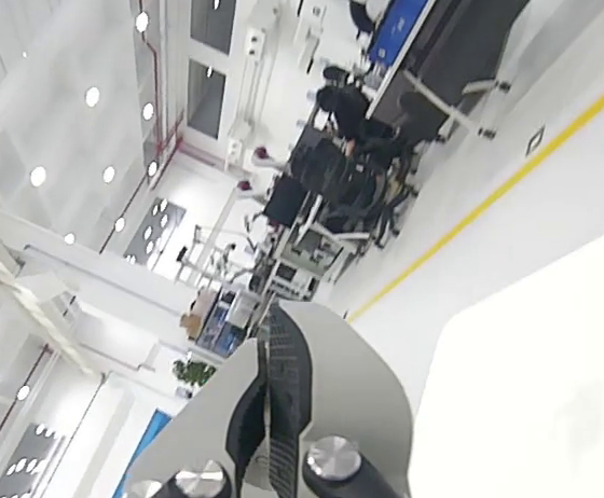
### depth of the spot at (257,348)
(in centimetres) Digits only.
13

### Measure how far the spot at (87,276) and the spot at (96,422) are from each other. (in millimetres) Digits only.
2577

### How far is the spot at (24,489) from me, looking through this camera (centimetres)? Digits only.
632

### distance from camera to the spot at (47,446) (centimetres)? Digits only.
667

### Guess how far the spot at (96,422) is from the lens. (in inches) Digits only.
270

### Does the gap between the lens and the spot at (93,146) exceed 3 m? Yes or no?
Yes.

